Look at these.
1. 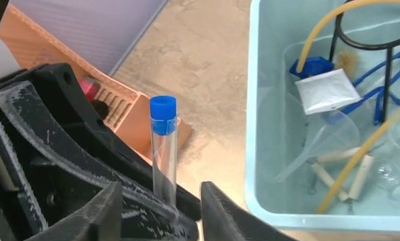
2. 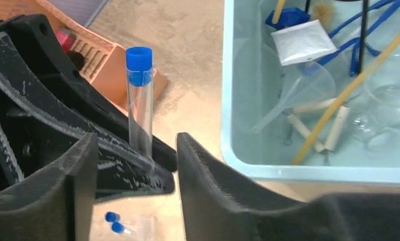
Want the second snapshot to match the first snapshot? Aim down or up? up
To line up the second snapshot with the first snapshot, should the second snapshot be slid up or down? down
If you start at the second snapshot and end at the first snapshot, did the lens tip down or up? up
